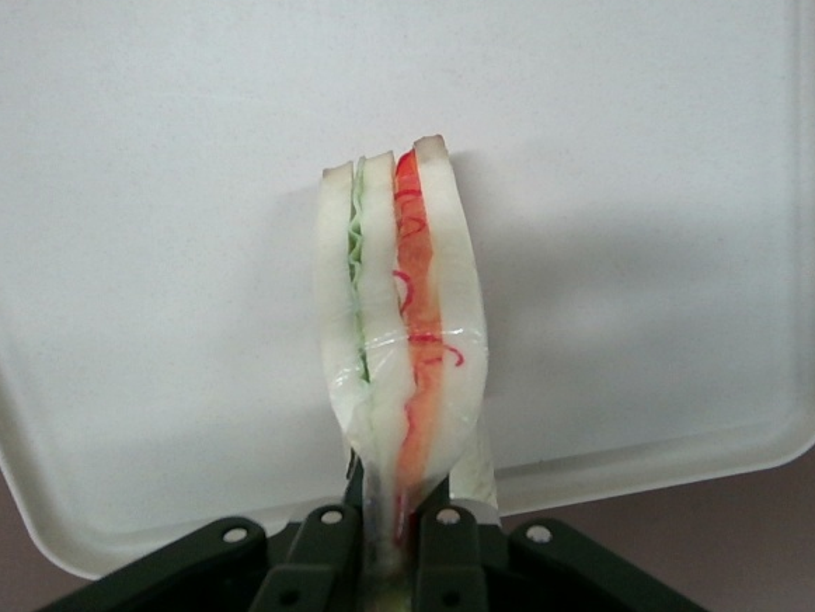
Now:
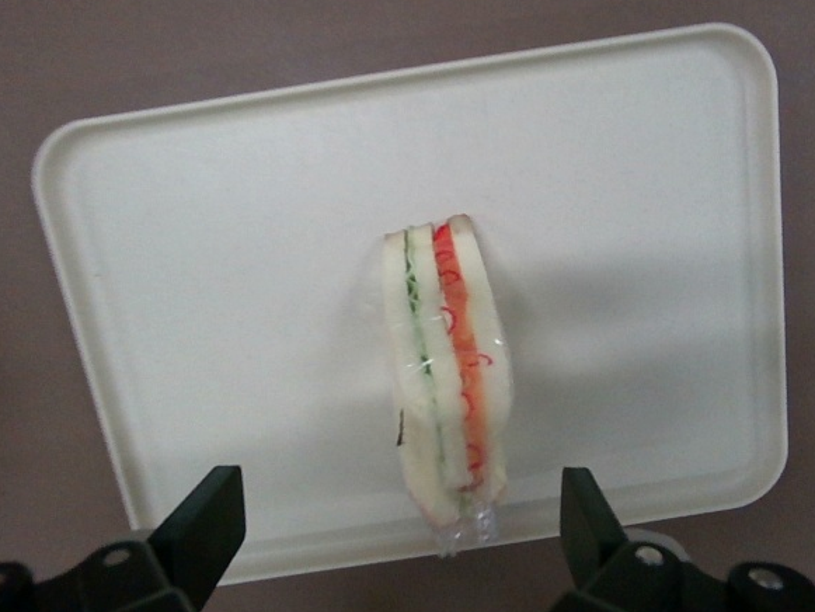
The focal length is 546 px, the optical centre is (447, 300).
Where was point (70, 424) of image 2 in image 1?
out of view
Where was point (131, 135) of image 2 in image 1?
out of view
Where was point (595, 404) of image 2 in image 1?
[599, 345]
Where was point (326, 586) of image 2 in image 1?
hidden
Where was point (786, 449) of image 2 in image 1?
out of view
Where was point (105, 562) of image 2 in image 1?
on the gripper
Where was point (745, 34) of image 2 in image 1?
out of view
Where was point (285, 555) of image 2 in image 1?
hidden
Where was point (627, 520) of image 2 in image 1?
[639, 486]
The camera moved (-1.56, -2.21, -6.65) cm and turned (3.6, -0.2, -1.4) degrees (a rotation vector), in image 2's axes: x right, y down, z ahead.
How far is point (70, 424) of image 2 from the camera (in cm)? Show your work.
Same point in image 1: out of view, so can't triangulate
Estimated depth ≈ 30.8 cm
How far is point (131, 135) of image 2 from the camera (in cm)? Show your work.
Same point in image 1: out of view, so can't triangulate
Estimated depth ≈ 27.8 cm
